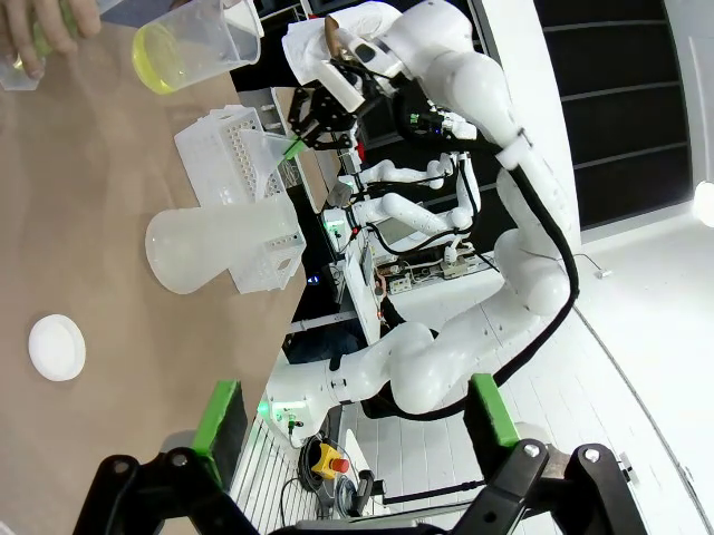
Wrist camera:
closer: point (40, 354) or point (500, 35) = point (40, 354)
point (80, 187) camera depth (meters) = 0.3
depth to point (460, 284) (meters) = 4.9
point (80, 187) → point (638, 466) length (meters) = 3.2
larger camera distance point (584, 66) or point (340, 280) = point (584, 66)
